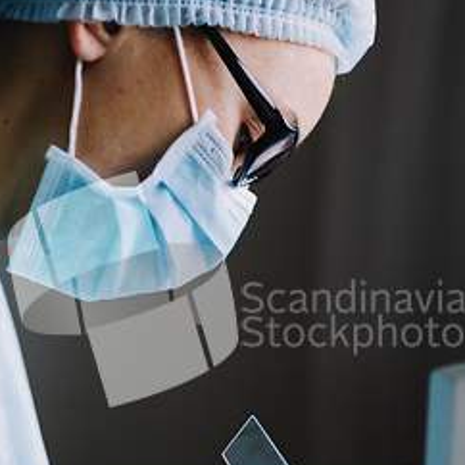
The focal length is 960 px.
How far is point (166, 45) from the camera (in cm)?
50.0
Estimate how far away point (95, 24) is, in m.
0.491
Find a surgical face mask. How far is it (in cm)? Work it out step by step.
Position in the image: (133, 216)
Edges: (8, 266), (231, 179)
Span in pixels = √((231 - 8)² + (266 - 179)²) = 239 px
Actual span ≈ 13.3 cm
Depth = focal length × actual span / span in pixels = 960 × 13.3 / 239 = 53.4 cm
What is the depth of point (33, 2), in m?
0.492
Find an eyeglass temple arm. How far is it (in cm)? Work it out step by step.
Position in the image: (241, 75)
Edges: (206, 27), (277, 118)
Span in pixels = √((277 - 206)² + (118 - 27)²) = 115 px
Actual span ≈ 6.0 cm
Depth = focal length × actual span / span in pixels = 960 × 6.0 / 115 = 50.1 cm
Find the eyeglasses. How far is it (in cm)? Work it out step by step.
Position in the image: (266, 116)
Edges: (214, 27), (273, 168)
Span in pixels = √((273 - 214)² + (168 - 27)²) = 153 px
Actual span ≈ 8.2 cm
Depth = focal length × actual span / span in pixels = 960 × 8.2 / 153 = 51.5 cm
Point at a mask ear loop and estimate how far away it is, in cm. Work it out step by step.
Position in the image: (75, 110)
Edges: (72, 156), (79, 60)
Span in pixels = √((79 - 72)² + (156 - 60)²) = 96 px
Actual span ≈ 5.0 cm
Depth = focal length × actual span / span in pixels = 960 × 5.0 / 96 = 50.0 cm
